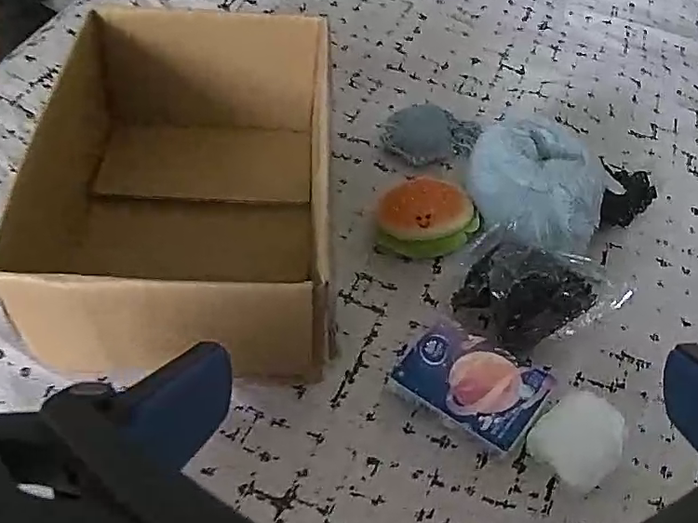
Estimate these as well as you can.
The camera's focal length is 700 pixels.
Input: Suppose the picture is drawn on a screen starting at its top row. Which shows up first, the burger plush near [422, 216] or the blue tissue pack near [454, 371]?
Output: the burger plush
Input: For a person standing where the camera is and facing the same way, which hand, right or left, is farther from the fluffy light-blue plush near [537, 182]?
Output: left
Input: If this image had been mistakenly mirrored left-to-right, on which side of the burger plush near [422, 216] would the fluffy light-blue plush near [537, 182] appear, right or left?
Output: left
